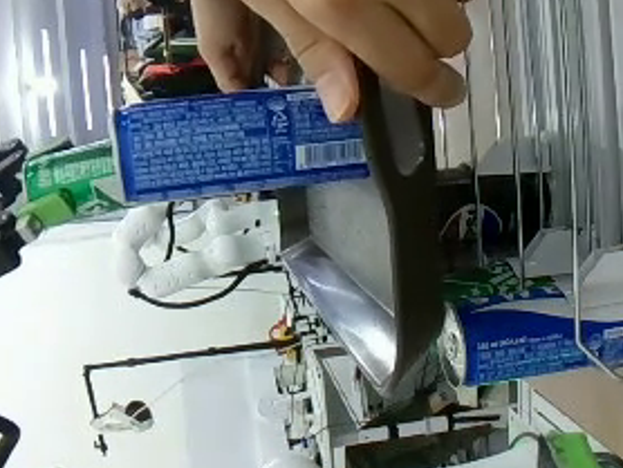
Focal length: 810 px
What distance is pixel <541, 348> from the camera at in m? 0.44 meters, roughly.
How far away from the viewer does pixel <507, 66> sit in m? 0.65 meters from the camera.
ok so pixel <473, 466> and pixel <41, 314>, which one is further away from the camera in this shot pixel <41, 314>
